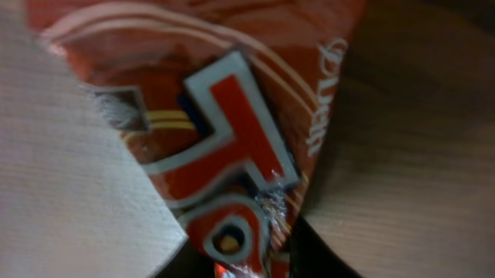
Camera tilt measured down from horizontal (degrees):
56
